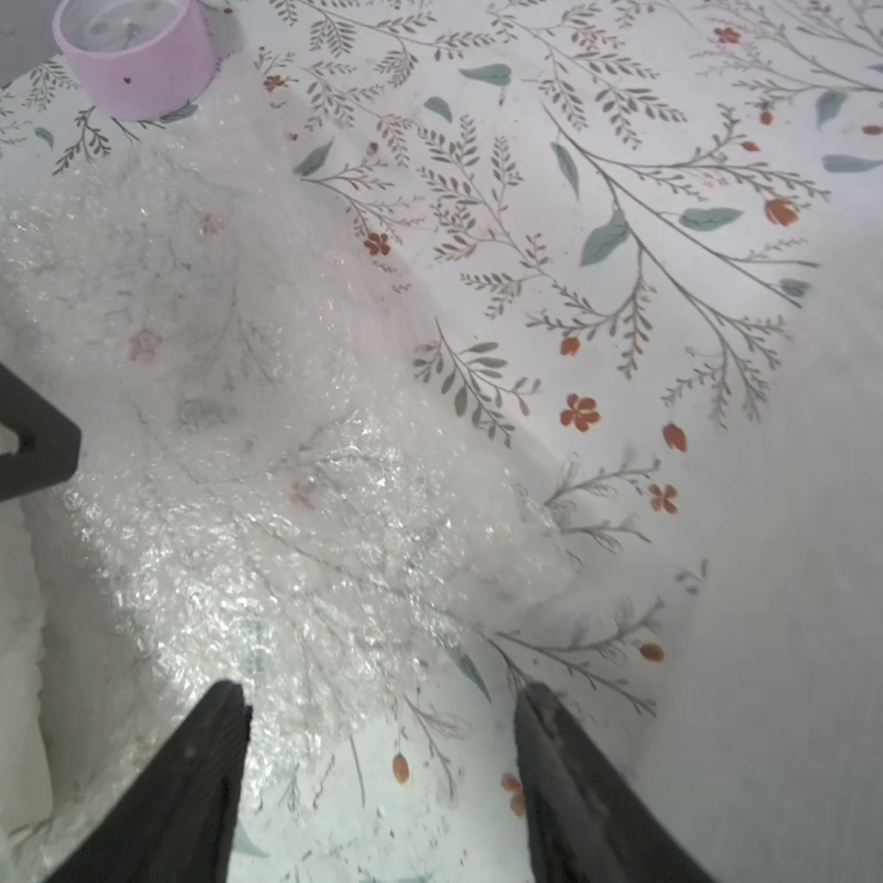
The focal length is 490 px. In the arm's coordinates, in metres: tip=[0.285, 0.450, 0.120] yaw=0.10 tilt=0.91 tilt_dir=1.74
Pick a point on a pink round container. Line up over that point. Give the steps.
Pink round container: pixel (142, 81)
Where the gripper would land: (403, 702)
Gap right in the picture ≈ -0.147 m
Gap up in the picture ≈ 0.297 m
Picture right, in the arm's axes = (cos(yaw), sin(yaw)) = (cos(0.10), sin(0.10)) = (0.995, 0.100)
Picture up, in the arm's axes = (-sin(yaw), cos(yaw)) = (-0.100, 0.995)
Move = gap right · picture right + gap up · picture up = -0.147 · (0.995, 0.100) + 0.297 · (-0.100, 0.995) = (-0.176, 0.281) m
Target = tip + move = (0.285, 0.450) + (-0.176, 0.281) = (0.109, 0.731) m
Length of the move = √((-0.176)² + 0.281²) = 0.332 m
Already lined up (within 0.02 m)? 0.332 ≥ 0.02, so no
